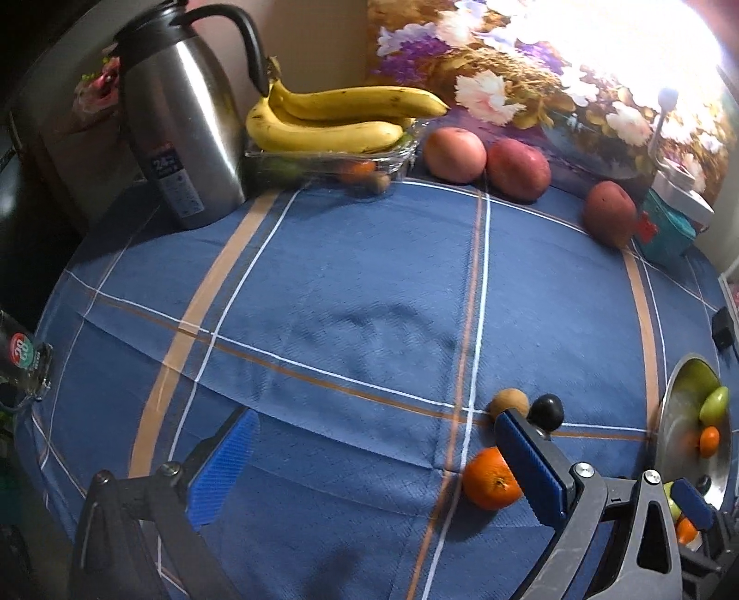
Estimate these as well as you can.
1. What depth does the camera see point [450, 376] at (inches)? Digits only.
7.4
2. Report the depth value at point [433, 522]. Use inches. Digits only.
5.6
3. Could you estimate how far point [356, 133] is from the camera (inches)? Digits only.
8.9
